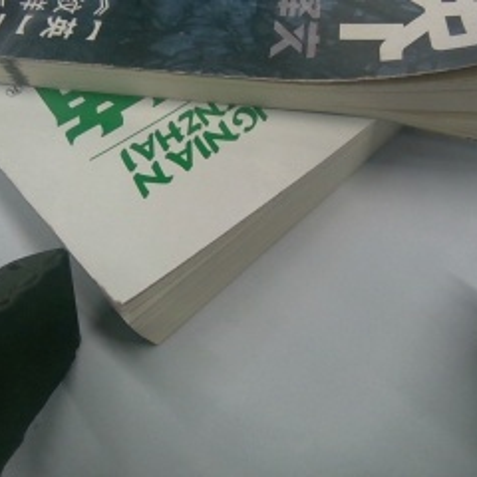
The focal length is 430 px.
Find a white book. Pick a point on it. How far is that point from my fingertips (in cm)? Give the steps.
Where the fingertips would meet: pixel (283, 263), depth: about 11.2 cm
White book: pixel (158, 209), depth: about 8.7 cm
Ahead = object depth - fingertip depth = 8.7 - 11.2 = -2.5 cm
Right of the fingertips: about -2.7 cm
Down from the fingertips: about -1.2 cm
Straight-line distance = sqrt(ahead^2 + right^2 + down^2) = sqrt((-2.5)^2 + (-2.7)^2 + (-1.2)^2) = 3.9 cm
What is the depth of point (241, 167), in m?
0.093
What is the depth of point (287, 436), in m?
0.086
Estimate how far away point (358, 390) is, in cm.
9.0
